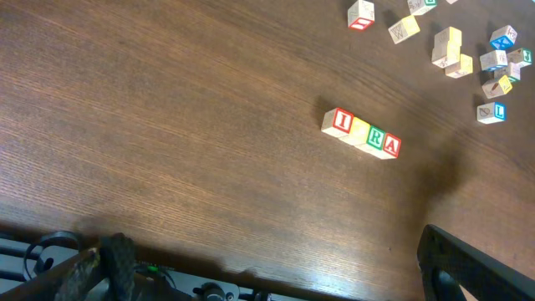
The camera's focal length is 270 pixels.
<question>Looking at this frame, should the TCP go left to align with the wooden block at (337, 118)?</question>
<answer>no</answer>
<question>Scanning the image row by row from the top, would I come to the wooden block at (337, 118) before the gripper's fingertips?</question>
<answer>Yes.</answer>
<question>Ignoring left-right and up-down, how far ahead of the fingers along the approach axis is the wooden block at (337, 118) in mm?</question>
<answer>290 millimetres forward.</answer>
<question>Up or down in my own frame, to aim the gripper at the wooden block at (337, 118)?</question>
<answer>Down.</answer>
